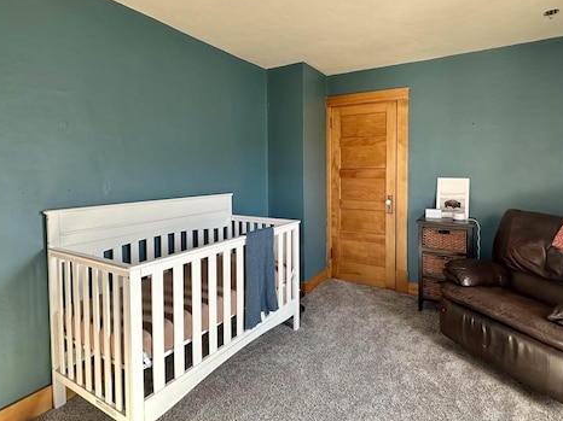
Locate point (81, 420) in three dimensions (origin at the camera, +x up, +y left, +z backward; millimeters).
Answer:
(-1053, 993, -1812)

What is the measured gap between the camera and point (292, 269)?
8.17 feet

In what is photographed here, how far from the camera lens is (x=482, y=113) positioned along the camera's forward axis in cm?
257

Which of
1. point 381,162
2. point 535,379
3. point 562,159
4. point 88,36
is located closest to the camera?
point 535,379

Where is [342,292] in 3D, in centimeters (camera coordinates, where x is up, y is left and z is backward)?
(-84, -67, -323)

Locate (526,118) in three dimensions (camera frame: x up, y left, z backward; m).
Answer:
(0.82, -2.20, -2.37)

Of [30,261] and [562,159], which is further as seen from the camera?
[562,159]

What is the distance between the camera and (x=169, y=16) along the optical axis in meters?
2.12

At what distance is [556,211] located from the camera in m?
2.34

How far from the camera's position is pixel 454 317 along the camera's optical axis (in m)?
2.01

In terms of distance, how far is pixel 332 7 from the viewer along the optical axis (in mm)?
1877

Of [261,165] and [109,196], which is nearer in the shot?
[109,196]

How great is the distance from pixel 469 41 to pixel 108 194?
304 centimetres

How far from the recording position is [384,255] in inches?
128

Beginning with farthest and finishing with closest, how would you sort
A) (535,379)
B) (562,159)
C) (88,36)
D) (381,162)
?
(381,162), (562,159), (88,36), (535,379)

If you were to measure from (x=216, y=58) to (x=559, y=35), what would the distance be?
2942 mm

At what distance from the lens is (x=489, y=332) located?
177cm

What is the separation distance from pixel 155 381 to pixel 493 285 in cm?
219

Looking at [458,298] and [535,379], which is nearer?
[535,379]

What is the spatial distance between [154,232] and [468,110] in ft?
9.61

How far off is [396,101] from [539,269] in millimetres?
1959

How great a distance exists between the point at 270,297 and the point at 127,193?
46.6 inches

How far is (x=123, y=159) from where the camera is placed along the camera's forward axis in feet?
6.98
